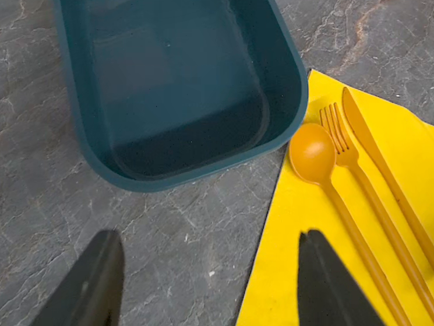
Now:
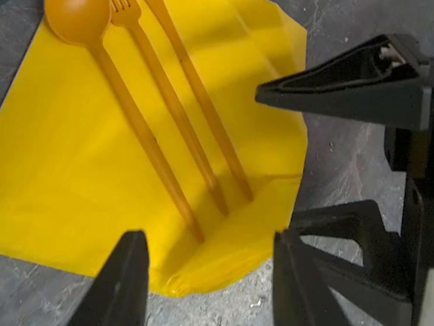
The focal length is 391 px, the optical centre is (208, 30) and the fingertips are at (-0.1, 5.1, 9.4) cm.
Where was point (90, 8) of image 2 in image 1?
[323, 154]
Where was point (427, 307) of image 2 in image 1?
out of view
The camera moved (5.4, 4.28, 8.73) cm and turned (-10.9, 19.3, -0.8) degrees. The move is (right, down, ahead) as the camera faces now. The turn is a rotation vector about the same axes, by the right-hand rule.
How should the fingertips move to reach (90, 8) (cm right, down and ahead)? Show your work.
In image 1: (323, 154)
Lens distortion: small
Without the rotation = (323, 154) rotated by (10.9, -19.3, 0.8) degrees = (185, 73)
Parallax in x = 185 - 90 = 95 px
Pixels from centre = 185 - 208 = -23 px
Depth = (focal length * move right - pixels from centre * move ahead) / parallax = (391 * 5.4 - (-23) * 8.73) / 95 = (2111.4 - (-200.79)) / 95 = 2312.19 / 95 = 24.3 cm
Right of the camera = (x - centre x) * depth / focal length = (90 - 208) * 24.3 / 391 = -7.3 cm
Down from the camera = (y - centre y) * depth / focal length = (8 - 30) * 24.3 / 391 = -1.4 cm
Offset = (right, down, depth) - fingertips = (-7.3, -1.4, 24.3) - (-0.1, 5.1, 9.4) = (-7.2, -6.5, 14.9) cm
If I closed now, would that point be between the fingertips? no
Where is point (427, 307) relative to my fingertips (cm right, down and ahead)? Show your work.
In image 1: out of view, so can't triangulate
Depth by eye ~ 11.8 cm
Right of the camera ~ 6.6 cm
Down from the camera ~ 7.8 cm
Offset = (right, down, depth) - fingertips = (6.6, 7.8, 11.8) - (-0.1, 5.1, 9.4) = (6.7, 2.7, 2.4) cm
If I closed now, would that point be between the fingertips? no
